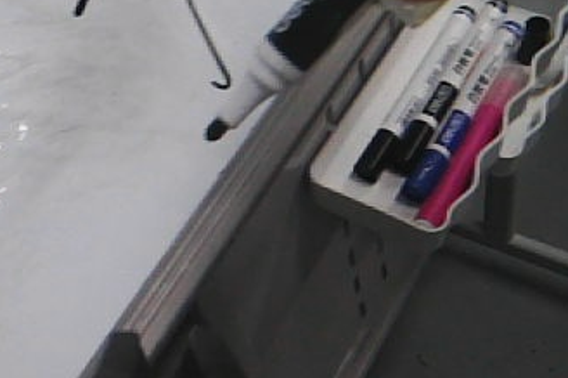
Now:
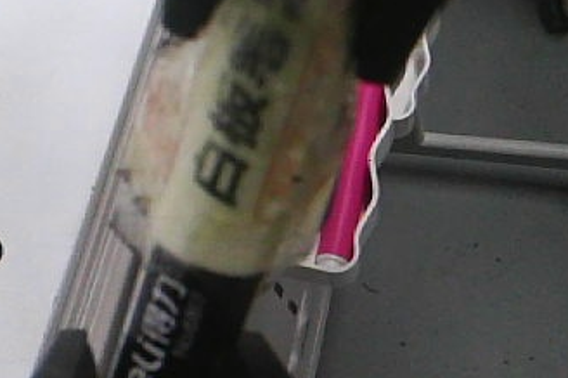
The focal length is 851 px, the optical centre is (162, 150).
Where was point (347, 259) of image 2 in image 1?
[436, 225]
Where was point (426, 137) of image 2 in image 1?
[515, 237]
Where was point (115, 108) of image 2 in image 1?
hidden
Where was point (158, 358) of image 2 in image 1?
moved
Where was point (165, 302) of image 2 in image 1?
moved
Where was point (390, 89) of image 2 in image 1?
[508, 118]
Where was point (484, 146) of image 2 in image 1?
[567, 261]
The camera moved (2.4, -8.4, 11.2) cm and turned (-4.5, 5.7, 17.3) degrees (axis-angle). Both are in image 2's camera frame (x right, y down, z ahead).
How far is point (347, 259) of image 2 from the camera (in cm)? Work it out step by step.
In image 1: (436, 225)
Lens distortion: small
Without the rotation = (436, 225) rotated by (4.5, -5.7, -17.3) degrees = (346, 88)
Shift in y = 88 - 259 = -171 px
Pixels from centre = 88 - 150 = -62 px
Depth = (focal length × move down - pixels from centre × move ahead) / shift = (851 × (-8.4) - (-62) × 11.2) / (-171) = (-7148.4 - (-694.4)) / (-171) = -6454 / (-171) = 37.7 cm
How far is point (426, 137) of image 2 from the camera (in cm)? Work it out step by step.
In image 1: (515, 237)
Lens distortion: small
Without the rotation = (515, 237) rotated by (4.5, -5.7, -17.3) degrees = (420, 76)
Shift in y = 76 - 137 = -61 px
Pixels from centre = 76 - 150 = -74 px
Depth = (focal length × move down - pixels from centre × move ahead) / shift = (851 × (-8.4) - (-74) × 11.2) / (-61) = (-7148.4 - (-828.8)) / (-61) = -6319.6 / (-61) = 103.6 cm
